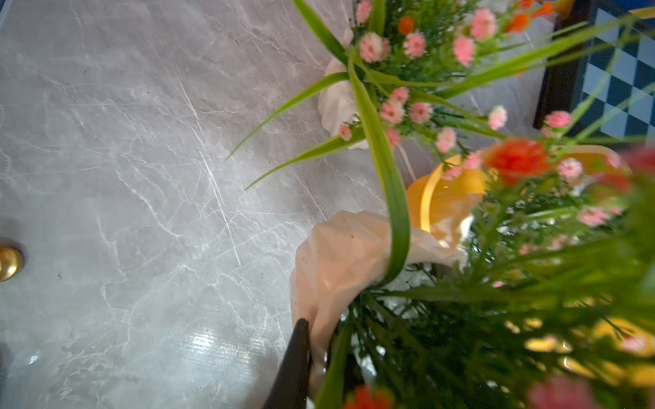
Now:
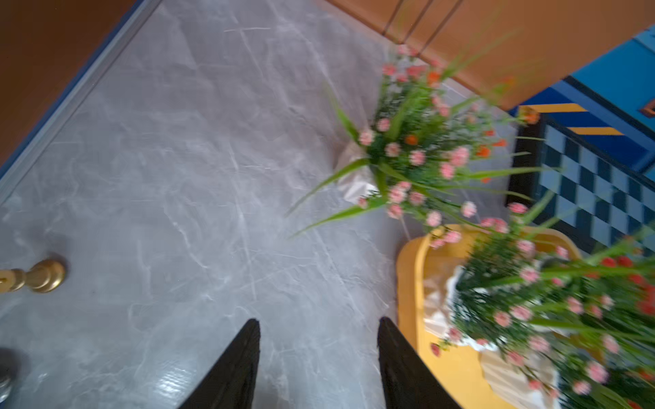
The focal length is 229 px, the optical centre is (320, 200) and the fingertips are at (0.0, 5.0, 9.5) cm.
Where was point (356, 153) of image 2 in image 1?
[336, 68]
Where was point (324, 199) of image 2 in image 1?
[309, 143]
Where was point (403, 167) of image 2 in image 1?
[397, 69]
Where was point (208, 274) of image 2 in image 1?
[183, 243]
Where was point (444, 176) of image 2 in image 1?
[459, 61]
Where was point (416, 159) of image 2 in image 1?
[413, 47]
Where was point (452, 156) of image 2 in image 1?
[470, 25]
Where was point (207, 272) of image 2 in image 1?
[182, 241]
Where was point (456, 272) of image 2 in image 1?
[472, 212]
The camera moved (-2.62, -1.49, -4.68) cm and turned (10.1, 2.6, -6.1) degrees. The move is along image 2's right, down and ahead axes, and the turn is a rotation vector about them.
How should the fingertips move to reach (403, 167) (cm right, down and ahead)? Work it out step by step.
Match in image 1: (397, 69)
Lens distortion: small
Corrected for the turn = (397, 69) rotated by (-10.1, -2.6, 6.1) degrees = (391, 127)
Shift in y = 127 - 167 = -40 px
Pixels from centre = 127 - 200 = -73 px
Depth = (focal length * move down - pixels from centre * move ahead) / shift = (229 * (-1.49) - (-73) * (-4.68)) / (-40) = (-341.21 - 341.64) / (-40) = -682.85 / (-40) = 17.1 cm
Right of the camera = (x - centre x) * depth / focal length = (403 - 320) * 17.1 / 229 = 6.2 cm
Down from the camera = (y - centre y) * depth / focal length = (167 - 200) * 17.1 / 229 = -2.5 cm
Offset = (right, down, depth) - fingertips = (6.2, -2.5, 17.1) - (0.0, 5.0, 9.5) = (6.2, -7.5, 7.6) cm
Between the fingers? no
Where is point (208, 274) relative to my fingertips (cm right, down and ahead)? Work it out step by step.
Match in image 1: (183, 243)
Lens distortion: small
Corrected for the turn = (183, 243) rotated by (-10.1, -2.6, 6.1) degrees = (155, 272)
Shift in x = 155 - 208 = -53 px
Pixels from centre = 155 - 320 = -165 px
Depth = (focal length * move right - pixels from centre * move ahead) / shift = (229 * (-2.62) - (-165) * (-4.68)) / (-53) = (-599.98 - 772.2) / (-53) = -1372.18 / (-53) = 25.9 cm
Right of the camera ~ -12.5 cm
Down from the camera ~ 7.8 cm
Offset = (right, down, depth) - fingertips = (-12.5, 7.8, 25.9) - (0.0, 5.0, 9.5) = (-12.5, 2.8, 16.4) cm
Between the fingers? no
